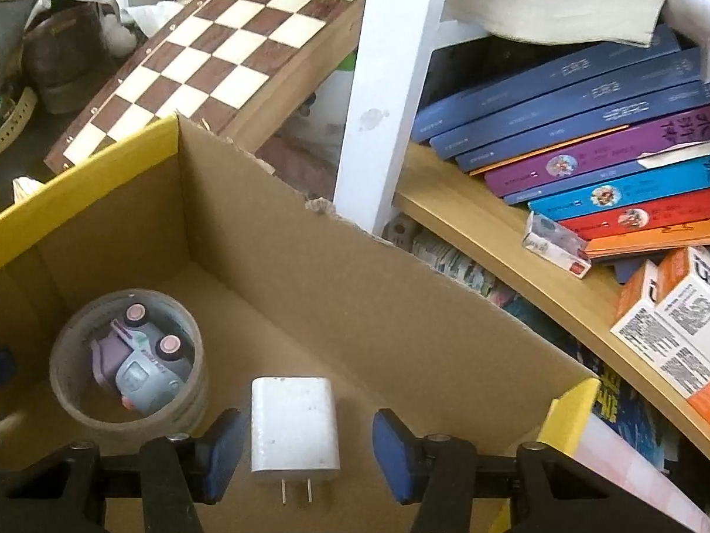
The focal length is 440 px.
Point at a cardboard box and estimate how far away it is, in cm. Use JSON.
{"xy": [396, 299], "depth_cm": 18.4}
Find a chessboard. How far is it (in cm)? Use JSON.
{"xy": [227, 41], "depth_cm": 27.4}
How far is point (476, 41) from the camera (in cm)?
26.2
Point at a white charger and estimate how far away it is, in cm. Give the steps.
Position in the image: (295, 431)
Opposite edges: (295, 376), (295, 481)
Span in the image = 481 - 376 = 105 px
Actual span ~ 5.4 cm
Distance = focal length * actual span / span in the image = 440 * 5.4 / 105 = 22.6 cm
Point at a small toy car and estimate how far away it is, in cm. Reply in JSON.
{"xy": [144, 370], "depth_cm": 20.6}
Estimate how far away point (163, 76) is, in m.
0.282
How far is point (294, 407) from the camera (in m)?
0.215
